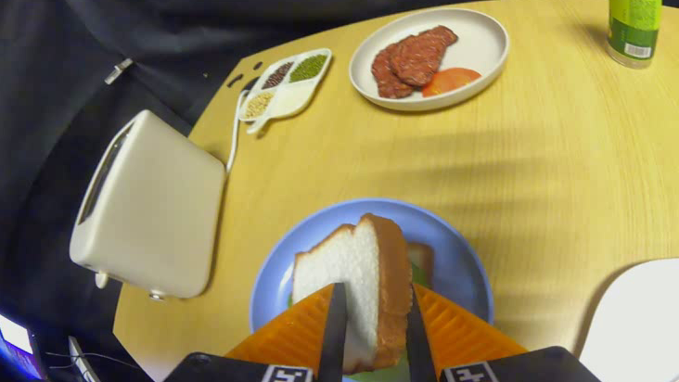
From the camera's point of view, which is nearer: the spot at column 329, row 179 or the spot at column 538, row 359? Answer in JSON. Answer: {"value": "spot at column 538, row 359"}
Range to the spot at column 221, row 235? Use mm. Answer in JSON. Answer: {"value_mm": 355}
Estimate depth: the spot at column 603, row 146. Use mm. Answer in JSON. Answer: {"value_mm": 179}
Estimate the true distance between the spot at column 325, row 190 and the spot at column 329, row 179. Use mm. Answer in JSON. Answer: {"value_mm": 15}
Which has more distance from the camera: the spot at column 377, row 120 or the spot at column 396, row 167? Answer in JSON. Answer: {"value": "spot at column 377, row 120"}
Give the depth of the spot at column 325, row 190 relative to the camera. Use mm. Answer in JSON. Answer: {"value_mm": 308}
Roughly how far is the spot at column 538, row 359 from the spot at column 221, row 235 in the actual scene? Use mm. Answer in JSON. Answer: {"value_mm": 358}
